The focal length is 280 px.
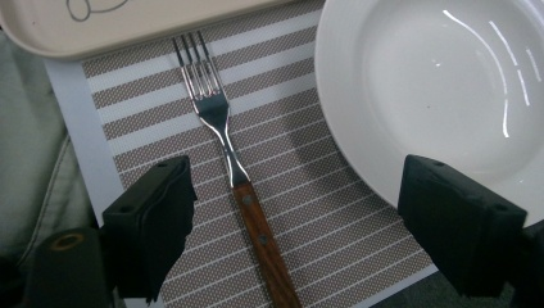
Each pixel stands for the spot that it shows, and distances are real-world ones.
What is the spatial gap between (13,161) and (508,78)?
39.7 cm

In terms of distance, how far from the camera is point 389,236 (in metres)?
0.204

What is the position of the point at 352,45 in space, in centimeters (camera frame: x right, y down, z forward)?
(5.4, -7.3, 18.7)

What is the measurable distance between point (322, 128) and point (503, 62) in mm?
150

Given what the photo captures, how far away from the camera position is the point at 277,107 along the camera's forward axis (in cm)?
20.3

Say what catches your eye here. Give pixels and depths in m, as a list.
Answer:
- handle [262, 236]: 0.187 m

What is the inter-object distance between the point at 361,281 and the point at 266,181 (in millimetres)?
99

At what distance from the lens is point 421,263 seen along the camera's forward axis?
0.674 ft

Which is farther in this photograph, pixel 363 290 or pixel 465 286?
pixel 363 290

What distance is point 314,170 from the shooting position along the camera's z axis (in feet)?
0.661

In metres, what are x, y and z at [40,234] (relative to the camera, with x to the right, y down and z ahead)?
(-0.208, 0.072, 0.249)

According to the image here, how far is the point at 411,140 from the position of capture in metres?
0.205

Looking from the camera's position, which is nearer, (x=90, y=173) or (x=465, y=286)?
(x=465, y=286)

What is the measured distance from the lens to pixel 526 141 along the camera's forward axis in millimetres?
196

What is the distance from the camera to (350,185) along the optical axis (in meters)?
0.203

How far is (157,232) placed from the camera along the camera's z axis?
0.071 metres

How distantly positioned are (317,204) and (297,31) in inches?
5.15

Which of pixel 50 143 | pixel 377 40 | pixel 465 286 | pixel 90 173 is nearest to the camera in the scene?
pixel 465 286
